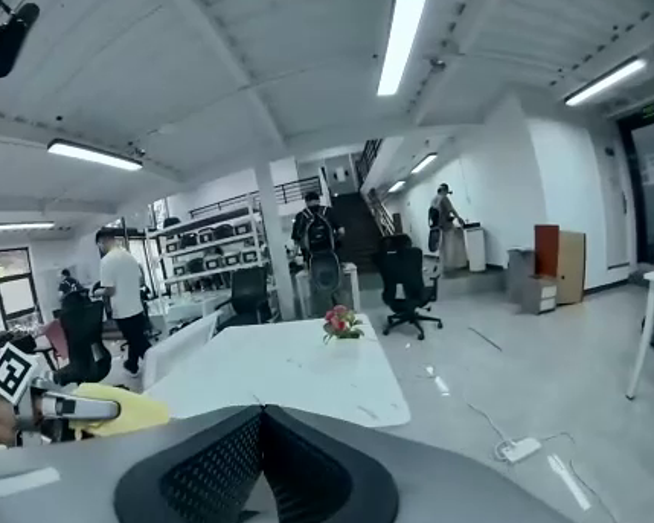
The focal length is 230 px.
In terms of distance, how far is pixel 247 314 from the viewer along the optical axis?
2.428m

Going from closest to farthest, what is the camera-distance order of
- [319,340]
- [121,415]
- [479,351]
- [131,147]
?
[121,415] < [319,340] < [479,351] < [131,147]

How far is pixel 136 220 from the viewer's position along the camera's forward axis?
4.970 meters

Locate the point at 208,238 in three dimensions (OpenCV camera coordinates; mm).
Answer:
(-1786, -390, 3212)

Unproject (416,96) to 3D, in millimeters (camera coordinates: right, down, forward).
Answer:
(1281, -2180, 2828)

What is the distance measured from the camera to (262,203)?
3.531m

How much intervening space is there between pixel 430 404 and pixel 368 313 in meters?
1.988

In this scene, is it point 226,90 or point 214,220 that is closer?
point 226,90

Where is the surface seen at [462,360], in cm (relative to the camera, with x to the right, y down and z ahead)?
(118.1, 78.7, 179.8)

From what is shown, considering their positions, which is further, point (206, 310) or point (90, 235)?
point (90, 235)

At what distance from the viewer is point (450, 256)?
4.173m

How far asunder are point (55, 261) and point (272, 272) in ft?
16.764

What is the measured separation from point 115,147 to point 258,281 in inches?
100.90

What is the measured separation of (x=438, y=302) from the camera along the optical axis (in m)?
3.367

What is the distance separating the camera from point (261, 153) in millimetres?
3443

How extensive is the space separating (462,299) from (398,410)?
3519 mm

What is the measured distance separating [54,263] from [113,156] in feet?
13.376

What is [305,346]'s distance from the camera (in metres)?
0.772

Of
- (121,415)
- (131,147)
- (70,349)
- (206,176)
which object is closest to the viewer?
(121,415)

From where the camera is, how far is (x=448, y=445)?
0.983 metres

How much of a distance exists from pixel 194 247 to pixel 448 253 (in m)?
4.314

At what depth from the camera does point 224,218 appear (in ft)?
10.936

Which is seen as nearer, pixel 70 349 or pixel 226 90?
pixel 70 349
